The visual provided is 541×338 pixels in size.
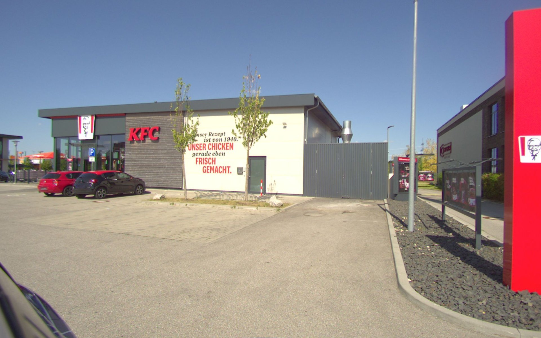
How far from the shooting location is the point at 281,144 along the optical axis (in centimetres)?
1690

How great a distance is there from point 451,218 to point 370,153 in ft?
22.1

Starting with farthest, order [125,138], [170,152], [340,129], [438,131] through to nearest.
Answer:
[438,131], [340,129], [125,138], [170,152]

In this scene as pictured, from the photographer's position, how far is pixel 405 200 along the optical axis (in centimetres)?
1459

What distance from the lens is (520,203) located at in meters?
3.24

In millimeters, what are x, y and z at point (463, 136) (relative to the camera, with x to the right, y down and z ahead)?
(17582, -2777, 25084)

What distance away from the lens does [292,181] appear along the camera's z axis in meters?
16.6

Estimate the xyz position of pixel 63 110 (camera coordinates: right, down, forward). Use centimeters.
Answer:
(-1730, -480, 2400)

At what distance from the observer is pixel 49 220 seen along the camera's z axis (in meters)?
8.76

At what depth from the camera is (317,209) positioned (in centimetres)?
1100

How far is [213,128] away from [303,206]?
9.41 m

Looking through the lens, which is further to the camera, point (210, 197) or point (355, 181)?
point (355, 181)

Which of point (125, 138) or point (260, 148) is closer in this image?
point (260, 148)

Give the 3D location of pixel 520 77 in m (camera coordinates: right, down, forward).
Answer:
(2.94, -1.02, 3.25)

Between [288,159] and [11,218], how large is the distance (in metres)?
12.4

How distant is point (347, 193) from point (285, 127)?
522cm

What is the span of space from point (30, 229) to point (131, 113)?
15642 millimetres

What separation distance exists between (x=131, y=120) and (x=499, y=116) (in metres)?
25.1

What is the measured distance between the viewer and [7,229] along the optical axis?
286 inches

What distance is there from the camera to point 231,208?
11254mm

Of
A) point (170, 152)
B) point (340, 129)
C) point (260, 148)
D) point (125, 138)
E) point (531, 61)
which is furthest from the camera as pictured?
point (340, 129)

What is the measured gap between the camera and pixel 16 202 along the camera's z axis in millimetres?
13495
